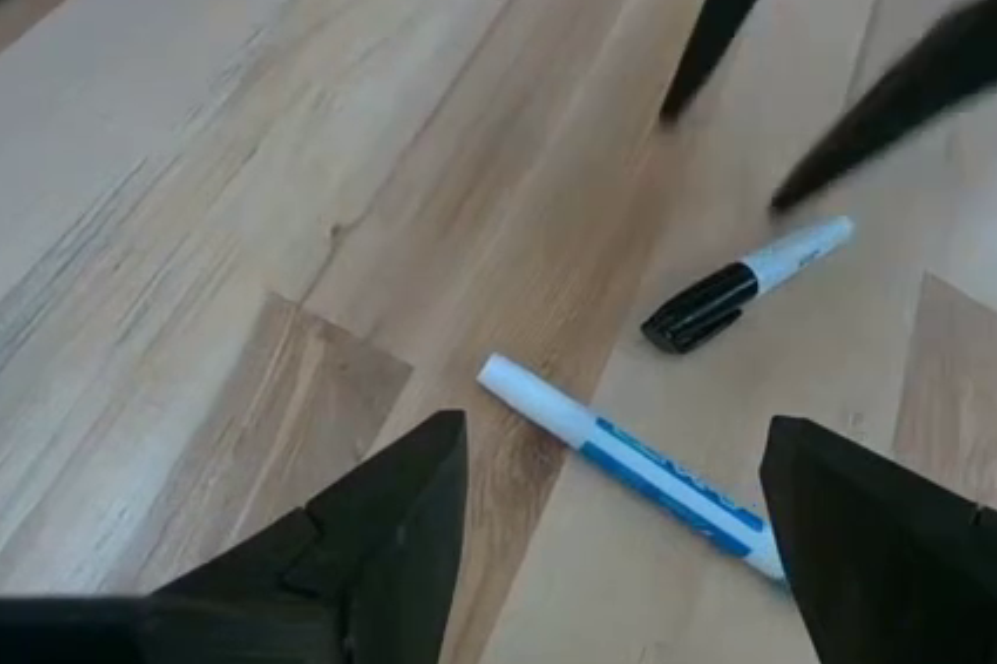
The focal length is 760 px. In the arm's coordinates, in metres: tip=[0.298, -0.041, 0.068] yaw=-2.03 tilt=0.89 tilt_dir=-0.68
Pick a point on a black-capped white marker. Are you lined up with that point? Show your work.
Black-capped white marker: at (749, 285)
Where the gripper would land if it went straight down: (507, 558)
Offset right in the image ≈ 0.065 m
Offset up in the image ≈ 0.077 m
Image right, in the arm's axes = (cos(yaw), sin(yaw)) = (cos(-2.03), sin(-2.03)) = (-0.443, -0.896)
Image up, in the arm's axes = (-sin(yaw), cos(yaw)) = (0.896, -0.443)
Move = offset right × image right + offset up × image up = 0.065 × (-0.443, -0.896) + 0.077 × (0.896, -0.443) = (0.040, -0.092) m
New position = tip + move = (0.298, -0.041) + (0.040, -0.092) = (0.338, -0.133) m
Length of the move = √(0.040² + (-0.092)²) = 0.100 m
Lined up (within 0.02 m)? 0.100 ≥ 0.02, so no
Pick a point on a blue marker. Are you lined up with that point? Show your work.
Blue marker: at (643, 465)
Where the gripper would land if it went straight down: (507, 558)
Offset right in the image ≈ 0.031 m
Offset up in the image ≈ 0.022 m
Image right, in the arm's axes = (cos(yaw), sin(yaw)) = (cos(-2.03), sin(-2.03)) = (-0.443, -0.896)
Image up, in the arm's axes = (-sin(yaw), cos(yaw)) = (0.896, -0.443)
Move = offset right × image right + offset up × image up = 0.031 × (-0.443, -0.896) + 0.022 × (0.896, -0.443) = (0.006, -0.038) m
New position = tip + move = (0.298, -0.041) + (0.006, -0.038) = (0.304, -0.079) m
Length of the move = √(0.006² + (-0.038)²) = 0.038 m
Lined up (within 0.02 m)? 0.038 ≥ 0.02, so no
